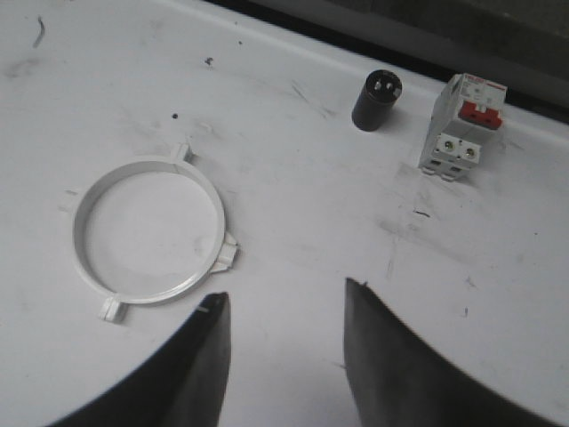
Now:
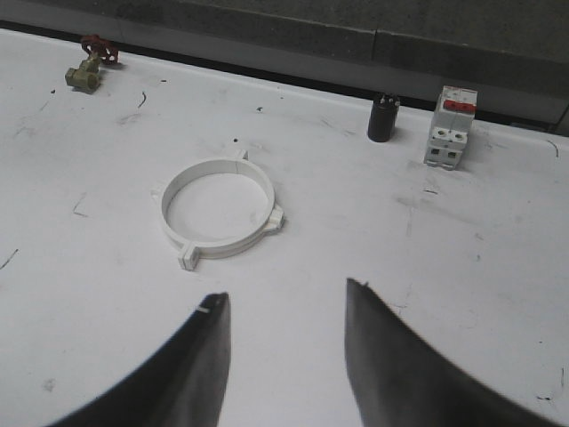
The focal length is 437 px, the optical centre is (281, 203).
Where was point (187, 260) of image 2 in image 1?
[109, 320]
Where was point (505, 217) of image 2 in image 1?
[504, 255]
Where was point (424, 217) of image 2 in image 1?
[410, 252]
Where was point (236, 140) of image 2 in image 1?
[175, 115]
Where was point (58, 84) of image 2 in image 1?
out of view
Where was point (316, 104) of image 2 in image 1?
[287, 58]
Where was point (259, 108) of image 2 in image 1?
[208, 60]
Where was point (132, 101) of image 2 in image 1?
[24, 35]
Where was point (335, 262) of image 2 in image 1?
[297, 315]
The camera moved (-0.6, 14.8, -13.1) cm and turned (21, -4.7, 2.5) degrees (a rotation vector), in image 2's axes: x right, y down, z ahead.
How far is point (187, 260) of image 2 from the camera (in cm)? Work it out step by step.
Match in image 1: (109, 320)
Lens distortion: small
Corrected for the turn = (109, 320) rotated by (-21, 4.7, -2.5) degrees = (131, 521)
Parallax in y = 521 - 260 = 261 px
Pixels from centre = 521 - 203 = 318 px
Depth = (focal length * move down - pixels from centre * move ahead) / parallax = (437 * 14.8 - 318 * (-13.1)) / 261 = (6467.6 - (-4165.8)) / 261 = 10633.4 / 261 = 40.7 cm
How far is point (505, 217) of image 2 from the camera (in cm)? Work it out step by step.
Match in image 1: (504, 255)
Lens distortion: small
Corrected for the turn = (504, 255) rotated by (-21, 4.7, -2.5) degrees = (589, 428)
Parallax in y = 428 - 217 = 211 px
Pixels from centre = 428 - 203 = 225 px
Depth = (focal length * move down - pixels from centre * move ahead) / parallax = (437 * 14.8 - 225 * (-13.1)) / 211 = (6467.6 - (-2947.5)) / 211 = 9415.1 / 211 = 44.6 cm
